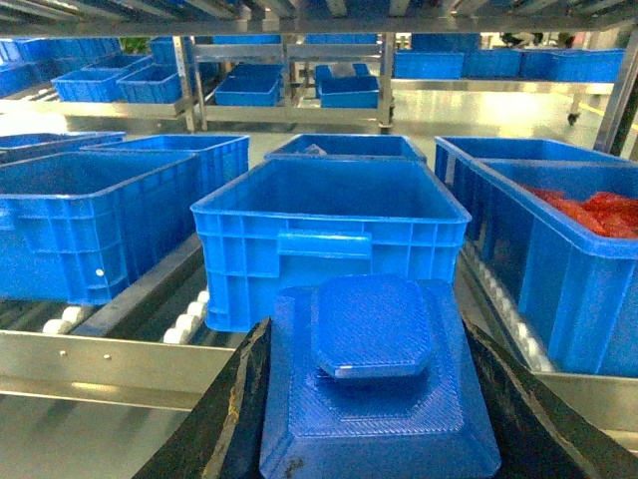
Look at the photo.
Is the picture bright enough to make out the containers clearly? Yes, the scene is brightly lit and the containers are easy to make out.
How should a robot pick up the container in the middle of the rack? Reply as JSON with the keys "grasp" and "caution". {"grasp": "Grip the front rim or the lip on its front face and pull it straight out along the rails", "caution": "Keep it level and avoid bumping the containers on either side"}
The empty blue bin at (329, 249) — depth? 444 millimetres
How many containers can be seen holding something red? Just one
